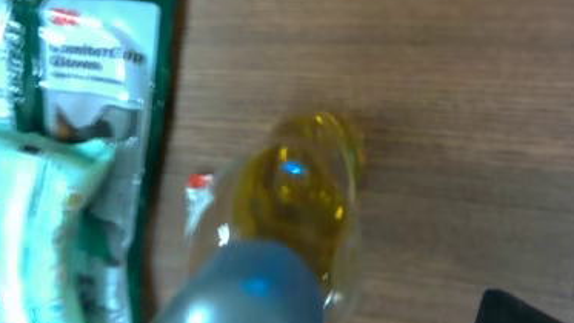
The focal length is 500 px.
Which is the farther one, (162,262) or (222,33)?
(162,262)

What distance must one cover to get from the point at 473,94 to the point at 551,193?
0.181 feet

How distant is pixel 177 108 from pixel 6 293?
12.5 centimetres

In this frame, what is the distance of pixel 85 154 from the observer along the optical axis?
8.90 inches

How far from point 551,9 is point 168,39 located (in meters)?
0.17

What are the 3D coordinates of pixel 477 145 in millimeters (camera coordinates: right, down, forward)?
(85, -8, 234)

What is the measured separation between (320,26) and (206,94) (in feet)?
0.21

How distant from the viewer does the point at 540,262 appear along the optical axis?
0.24 metres

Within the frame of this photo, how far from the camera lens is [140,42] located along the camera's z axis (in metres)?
0.23

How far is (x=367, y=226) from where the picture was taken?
249mm

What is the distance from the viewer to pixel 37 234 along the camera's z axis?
0.22 m

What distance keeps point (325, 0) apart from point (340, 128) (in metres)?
0.06

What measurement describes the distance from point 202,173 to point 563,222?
0.17 metres

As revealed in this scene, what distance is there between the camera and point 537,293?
244mm

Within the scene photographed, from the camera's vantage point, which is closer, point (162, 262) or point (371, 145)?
point (371, 145)

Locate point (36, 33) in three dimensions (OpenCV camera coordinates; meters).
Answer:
(-0.126, -0.065, 0.236)

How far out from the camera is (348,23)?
0.23m

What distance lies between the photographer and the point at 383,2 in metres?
0.23

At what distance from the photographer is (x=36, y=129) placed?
0.25 m

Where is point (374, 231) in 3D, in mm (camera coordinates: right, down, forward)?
(41, 33, 249)

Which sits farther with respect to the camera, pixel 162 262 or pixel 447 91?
pixel 162 262
